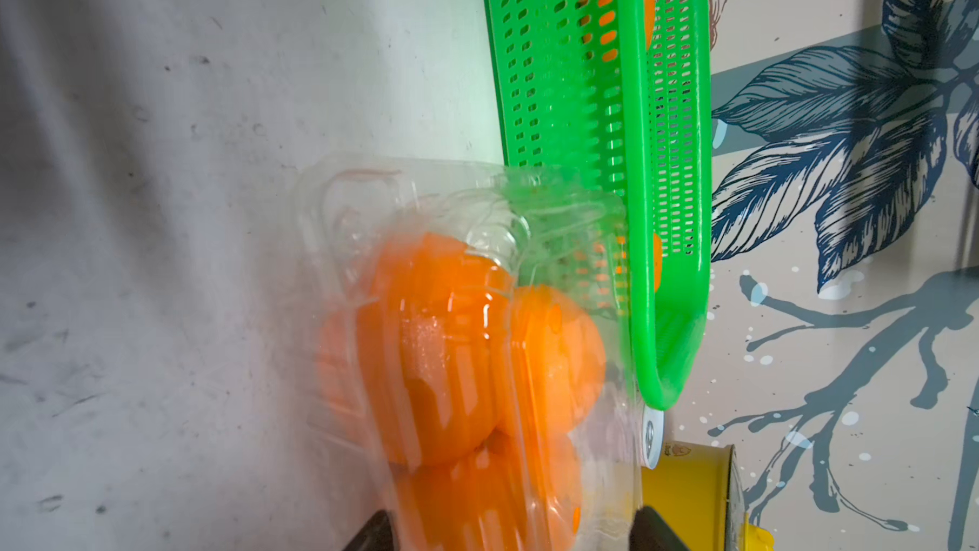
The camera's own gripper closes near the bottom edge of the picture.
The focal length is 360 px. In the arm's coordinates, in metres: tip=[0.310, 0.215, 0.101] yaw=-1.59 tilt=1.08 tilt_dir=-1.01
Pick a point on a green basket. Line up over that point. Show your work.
Green basket: at (663, 224)
Going straight down, the gripper lands at: (328, 461)
Offset right in the image ~ 0.327 m
Offset up in the image ~ 0.160 m
Image right, in the arm's axes = (cos(yaw), sin(yaw)) = (cos(-1.59), sin(-1.59)) = (-0.019, -1.000)
Image up, in the arm's axes = (-sin(yaw), cos(yaw)) = (1.000, -0.019)
Move = offset right * image right + offset up * image up = 0.327 * (-0.019, -1.000) + 0.160 * (1.000, -0.019) = (0.154, -0.330) m
Target = tip + move = (0.310, 0.215) + (0.154, -0.330) = (0.464, -0.115) m
Length of the move = sqrt(0.154**2 + (-0.330)**2) = 0.364 m
Lined up to begin with (within 0.02 m)? 0.364 >= 0.02, so no
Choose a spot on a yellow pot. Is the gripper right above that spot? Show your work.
Yellow pot: at (687, 480)
Going straight down, the gripper lands at: (328, 461)
Offset right in the image ~ 0.317 m
Offset up in the image ~ -0.085 m
Image right, in the arm's axes = (cos(yaw), sin(yaw)) = (cos(-1.59), sin(-1.59)) = (-0.019, -1.000)
Image up, in the arm's axes = (-sin(yaw), cos(yaw)) = (1.000, -0.019)
Move = offset right * image right + offset up * image up = 0.317 * (-0.019, -1.000) + (-0.085) * (1.000, -0.019) = (-0.091, -0.315) m
Target = tip + move = (0.310, 0.215) + (-0.091, -0.315) = (0.219, -0.100) m
Length of the move = sqrt((-0.091)**2 + (-0.315)**2) = 0.328 m
Lined up (within 0.02 m)? 0.328 >= 0.02, so no
